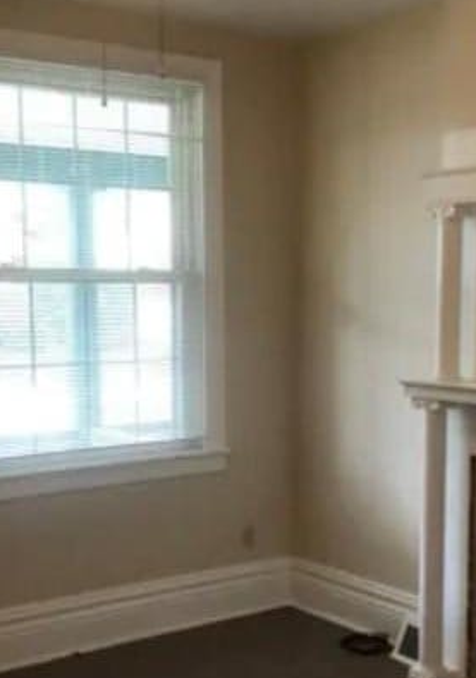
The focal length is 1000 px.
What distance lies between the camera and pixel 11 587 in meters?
4.10

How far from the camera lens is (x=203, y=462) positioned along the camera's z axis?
466 cm

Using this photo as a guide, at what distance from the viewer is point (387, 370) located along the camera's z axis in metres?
4.47

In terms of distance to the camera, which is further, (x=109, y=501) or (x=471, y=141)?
(x=109, y=501)

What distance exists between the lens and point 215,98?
4.64 meters

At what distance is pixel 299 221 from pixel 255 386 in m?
0.83

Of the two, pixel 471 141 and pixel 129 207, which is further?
pixel 129 207

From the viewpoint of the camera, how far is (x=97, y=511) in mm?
4336

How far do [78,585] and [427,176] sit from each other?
2234mm

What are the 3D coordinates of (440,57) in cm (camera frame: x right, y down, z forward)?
(82, -114, 416)

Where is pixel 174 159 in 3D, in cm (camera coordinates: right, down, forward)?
(-29, -81, 455)

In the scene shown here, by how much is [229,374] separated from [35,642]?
150 cm

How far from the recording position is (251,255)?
4.81 meters

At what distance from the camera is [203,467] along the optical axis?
4.66 meters

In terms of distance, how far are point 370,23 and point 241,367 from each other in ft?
5.42

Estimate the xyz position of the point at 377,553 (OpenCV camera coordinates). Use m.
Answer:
(0.63, 0.97, 4.53)

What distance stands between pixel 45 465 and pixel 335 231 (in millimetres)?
1712

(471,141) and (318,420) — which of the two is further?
(318,420)

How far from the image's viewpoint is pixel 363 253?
4.56 metres

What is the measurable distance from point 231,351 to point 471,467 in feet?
5.03

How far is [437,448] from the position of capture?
360 centimetres
